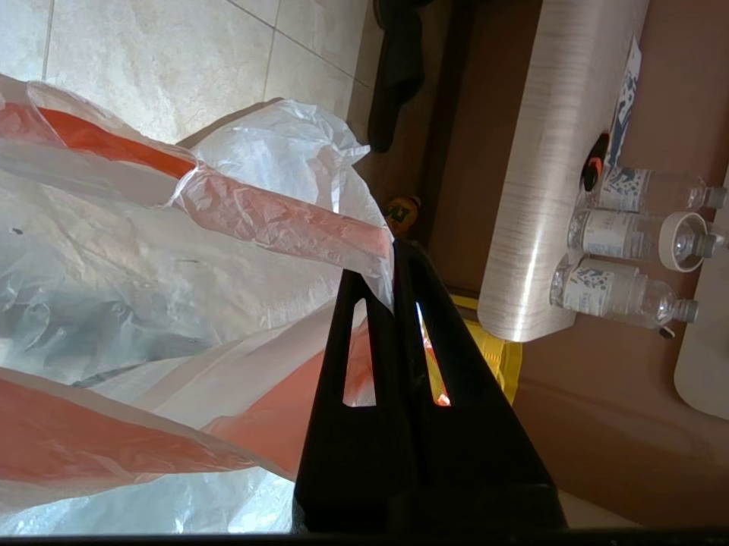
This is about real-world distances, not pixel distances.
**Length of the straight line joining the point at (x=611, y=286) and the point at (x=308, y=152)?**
18.8 inches

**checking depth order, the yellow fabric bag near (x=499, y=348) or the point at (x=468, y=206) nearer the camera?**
the yellow fabric bag near (x=499, y=348)

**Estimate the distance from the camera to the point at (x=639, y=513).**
36.7 inches

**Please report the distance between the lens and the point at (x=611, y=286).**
28.7 inches

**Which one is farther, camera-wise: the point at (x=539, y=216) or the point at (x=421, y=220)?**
the point at (x=421, y=220)

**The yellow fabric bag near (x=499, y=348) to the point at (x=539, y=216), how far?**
7.9 inches

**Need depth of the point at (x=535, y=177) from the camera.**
26.4 inches

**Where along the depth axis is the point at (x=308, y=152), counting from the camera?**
27.1 inches

